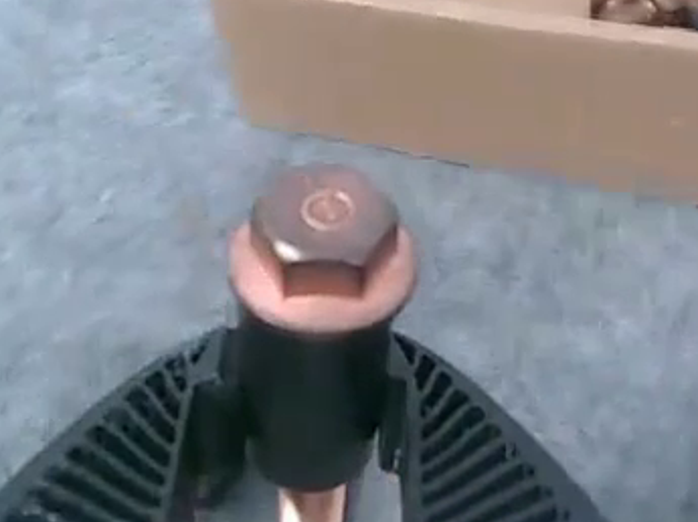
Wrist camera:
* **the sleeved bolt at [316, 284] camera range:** 4 inches
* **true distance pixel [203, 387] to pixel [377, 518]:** 6 inches
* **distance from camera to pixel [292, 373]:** 4 inches
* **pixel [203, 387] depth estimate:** 5 inches
